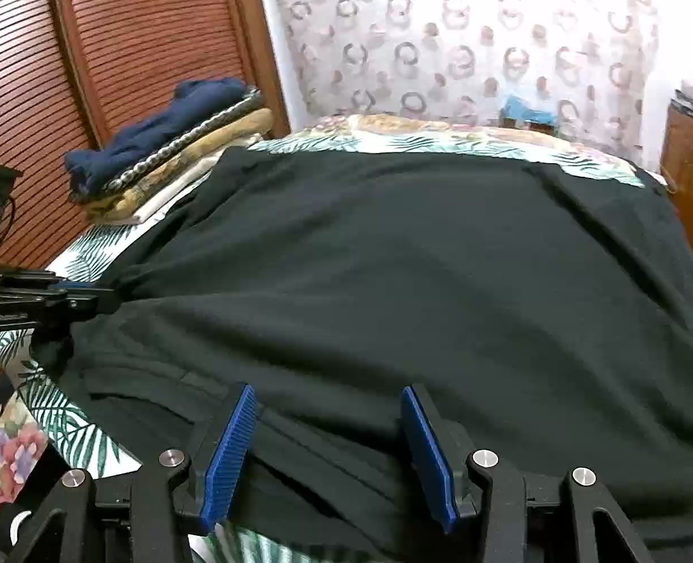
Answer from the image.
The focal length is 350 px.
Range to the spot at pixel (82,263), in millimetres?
335
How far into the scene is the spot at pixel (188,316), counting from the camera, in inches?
7.7
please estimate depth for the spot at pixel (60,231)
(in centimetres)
71.1
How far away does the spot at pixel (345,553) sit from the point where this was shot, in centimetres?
10.4
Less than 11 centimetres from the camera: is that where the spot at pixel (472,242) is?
No.
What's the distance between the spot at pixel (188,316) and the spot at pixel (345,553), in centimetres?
15.4
